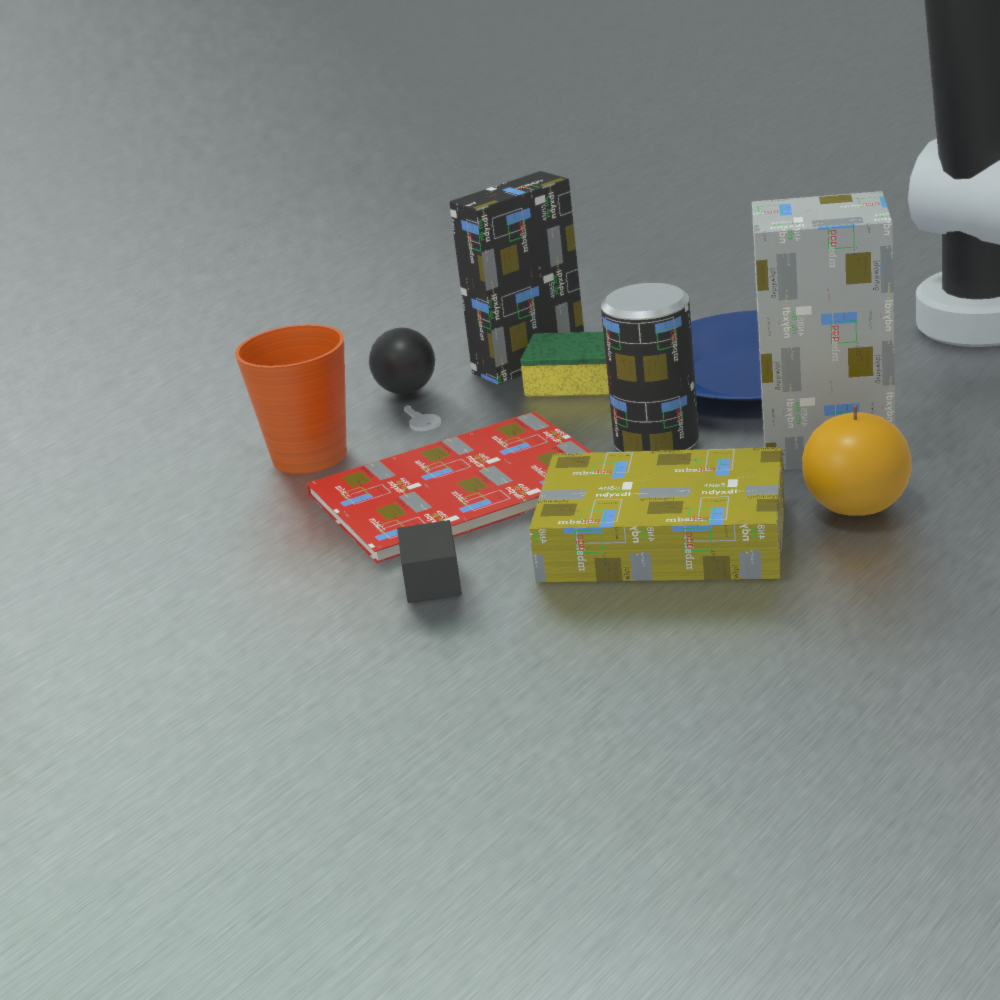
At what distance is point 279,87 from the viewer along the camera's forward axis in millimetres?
2570

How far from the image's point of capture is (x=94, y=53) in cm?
293.4

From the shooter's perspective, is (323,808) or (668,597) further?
(668,597)

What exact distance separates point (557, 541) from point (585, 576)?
0.032m

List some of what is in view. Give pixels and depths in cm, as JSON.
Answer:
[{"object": "can", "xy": [650, 368], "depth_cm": 131.0}]

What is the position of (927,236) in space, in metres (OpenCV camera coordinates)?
(0.414, -0.255, 1.714)

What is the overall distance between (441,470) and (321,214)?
2.399ft

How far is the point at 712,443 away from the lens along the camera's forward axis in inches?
53.68

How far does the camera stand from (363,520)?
129.3 cm

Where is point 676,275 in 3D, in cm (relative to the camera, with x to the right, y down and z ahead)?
(16.9, -21.6, 169.8)

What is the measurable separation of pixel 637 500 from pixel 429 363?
13.82 inches

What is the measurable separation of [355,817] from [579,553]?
0.904 feet

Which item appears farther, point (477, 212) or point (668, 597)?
point (477, 212)

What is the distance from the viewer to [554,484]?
1.237 m

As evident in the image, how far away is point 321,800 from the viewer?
39.78 inches

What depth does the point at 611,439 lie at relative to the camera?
1.391 m

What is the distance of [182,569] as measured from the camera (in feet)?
4.198

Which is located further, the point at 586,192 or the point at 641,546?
the point at 586,192
